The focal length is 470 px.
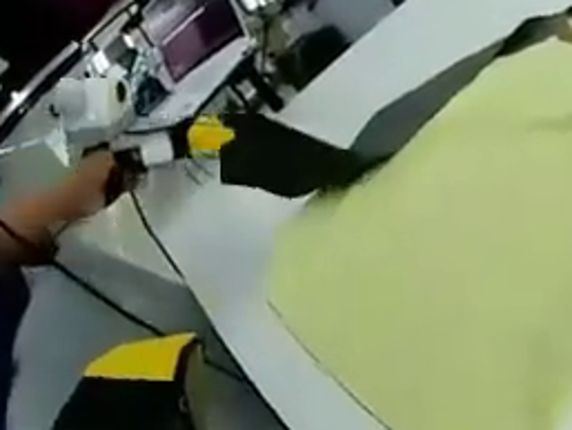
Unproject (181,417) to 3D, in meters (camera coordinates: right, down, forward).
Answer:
(-0.023, 0.040, 0.086)

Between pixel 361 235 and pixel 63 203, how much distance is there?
340mm

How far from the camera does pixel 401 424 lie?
247 mm

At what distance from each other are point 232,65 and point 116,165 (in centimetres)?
52.4

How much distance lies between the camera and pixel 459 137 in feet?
1.360

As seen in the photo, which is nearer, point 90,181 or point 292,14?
point 90,181

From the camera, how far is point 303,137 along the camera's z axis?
1.608ft

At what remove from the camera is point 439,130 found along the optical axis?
448 millimetres

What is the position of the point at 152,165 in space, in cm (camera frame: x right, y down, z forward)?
(-14.5, -4.7, 49.0)

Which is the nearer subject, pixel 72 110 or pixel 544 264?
pixel 544 264

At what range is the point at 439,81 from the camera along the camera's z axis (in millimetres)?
540

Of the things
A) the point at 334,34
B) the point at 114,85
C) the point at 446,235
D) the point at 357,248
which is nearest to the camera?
the point at 446,235

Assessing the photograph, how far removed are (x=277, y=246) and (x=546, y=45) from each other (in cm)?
36.6

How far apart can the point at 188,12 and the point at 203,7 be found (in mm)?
60

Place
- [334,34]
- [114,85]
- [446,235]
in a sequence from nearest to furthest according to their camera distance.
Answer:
1. [446,235]
2. [114,85]
3. [334,34]

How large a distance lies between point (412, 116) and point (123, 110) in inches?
12.88

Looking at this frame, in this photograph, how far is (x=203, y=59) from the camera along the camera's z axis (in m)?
1.070

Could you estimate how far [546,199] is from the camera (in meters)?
0.284

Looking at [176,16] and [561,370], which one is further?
[176,16]

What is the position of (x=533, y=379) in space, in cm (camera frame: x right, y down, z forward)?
(11.8, 9.0, 20.7)

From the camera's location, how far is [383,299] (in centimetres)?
33.6

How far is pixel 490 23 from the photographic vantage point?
575mm

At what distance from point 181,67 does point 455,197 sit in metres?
0.950
